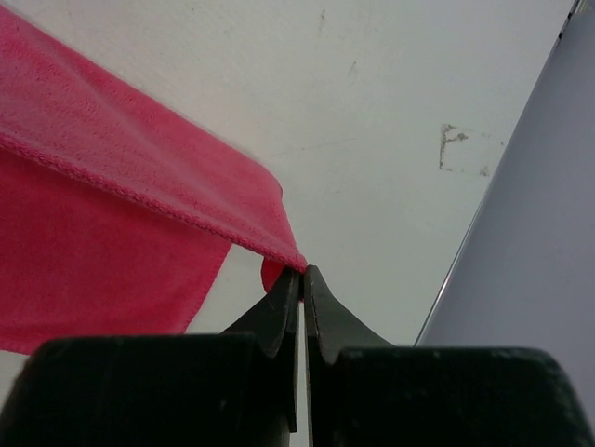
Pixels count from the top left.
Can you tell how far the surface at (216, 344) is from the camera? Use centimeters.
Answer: 3.4 cm
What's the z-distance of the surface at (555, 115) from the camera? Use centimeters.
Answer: 44.5 cm
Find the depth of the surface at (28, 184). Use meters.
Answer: 0.185 m
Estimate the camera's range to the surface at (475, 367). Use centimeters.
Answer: 3.2 cm
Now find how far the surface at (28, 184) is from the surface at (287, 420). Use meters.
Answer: 0.189 m
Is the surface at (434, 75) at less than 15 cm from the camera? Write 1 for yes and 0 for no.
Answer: 0
